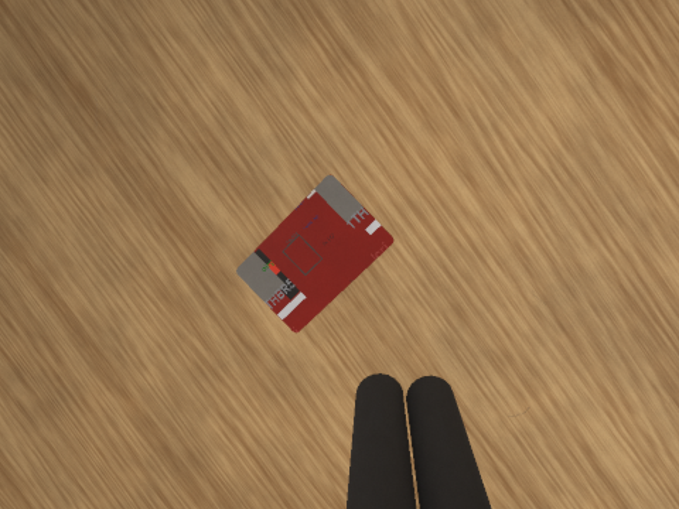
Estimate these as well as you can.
1. Taking the spot at <403, 135> as the closer one, how much farther is the spot at <245, 294>?
About 45 millimetres further away.
2. Judging by depth only, is the card at pixel <314, 253> nearer to the viewer than the spot at <16, 475>? Return a boolean.
True
3. I want to know how far the spot at <132, 316> is from the camera.
Its depth is about 349 millimetres.
4. What is the direct line distance between the spot at <453, 33> and the card at pixel <314, 253>?
Somewhere around 144 millimetres.
5. What's the range from the camera to the spot at <323, 185>?
Close to 299 millimetres.
6. quick q: the spot at <453, 33> under 100 millimetres from the cam? Return a boolean.
False
7. Depth of the spot at <191, 287> from the viewer?
The depth is 334 millimetres.
